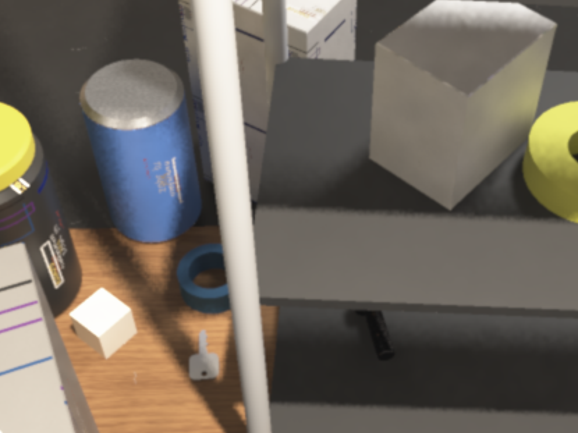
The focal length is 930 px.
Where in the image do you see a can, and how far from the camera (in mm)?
(142, 148), 615 mm

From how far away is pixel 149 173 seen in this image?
0.633 m

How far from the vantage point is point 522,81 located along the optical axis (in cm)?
44.4

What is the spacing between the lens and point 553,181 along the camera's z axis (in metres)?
0.449

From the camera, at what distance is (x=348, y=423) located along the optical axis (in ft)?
1.914

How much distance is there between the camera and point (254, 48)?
59.3cm

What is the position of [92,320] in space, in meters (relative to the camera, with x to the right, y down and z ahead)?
(-0.126, 0.068, 0.617)

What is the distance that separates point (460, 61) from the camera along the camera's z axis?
0.420 meters

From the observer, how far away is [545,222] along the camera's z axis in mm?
457

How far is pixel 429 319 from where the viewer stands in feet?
2.075
